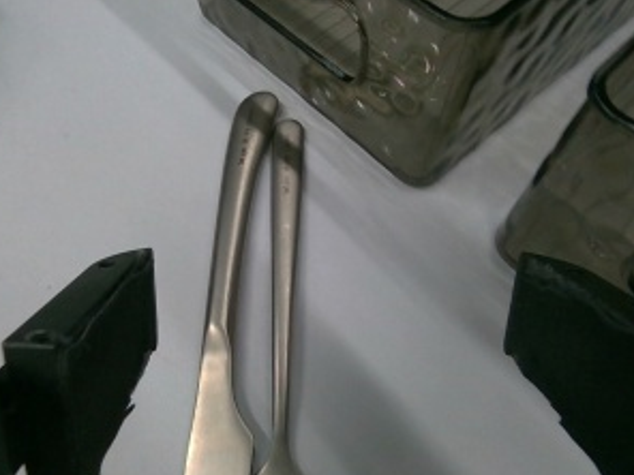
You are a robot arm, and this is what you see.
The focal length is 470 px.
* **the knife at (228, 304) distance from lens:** 16.2 cm
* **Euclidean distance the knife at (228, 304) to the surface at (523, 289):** 10.0 cm
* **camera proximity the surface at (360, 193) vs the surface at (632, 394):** the surface at (632, 394)
